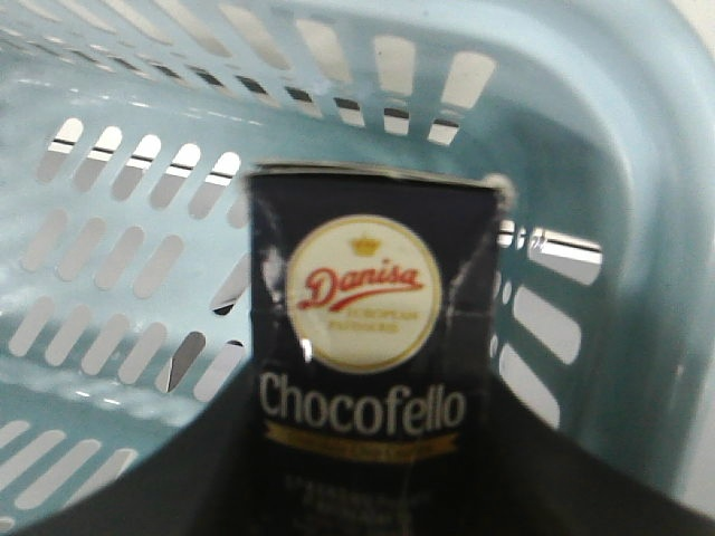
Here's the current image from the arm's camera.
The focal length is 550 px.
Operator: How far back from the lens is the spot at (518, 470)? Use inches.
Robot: around 2.9 in
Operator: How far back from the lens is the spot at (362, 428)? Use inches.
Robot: around 3.1 in
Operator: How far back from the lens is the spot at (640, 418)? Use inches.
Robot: around 3.6 in
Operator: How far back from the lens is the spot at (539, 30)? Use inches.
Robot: around 3.4 in
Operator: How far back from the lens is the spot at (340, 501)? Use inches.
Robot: around 3.2 in
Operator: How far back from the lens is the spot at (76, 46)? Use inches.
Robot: around 7.8 in
